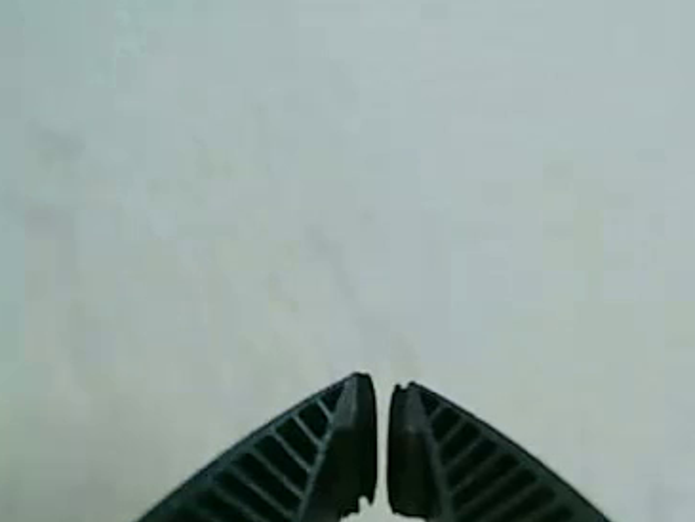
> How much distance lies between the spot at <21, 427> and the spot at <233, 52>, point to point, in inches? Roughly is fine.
5 in
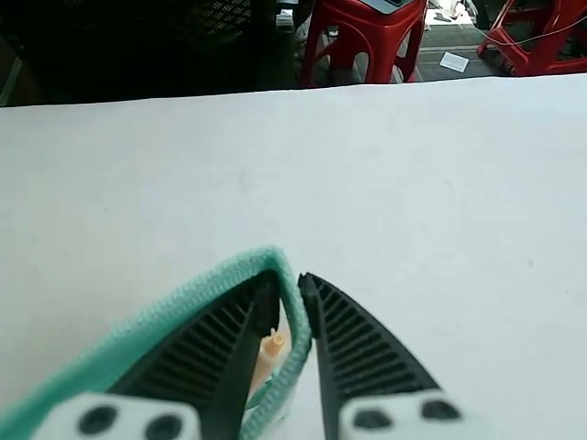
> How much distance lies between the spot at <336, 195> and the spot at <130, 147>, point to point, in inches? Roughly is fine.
7 in
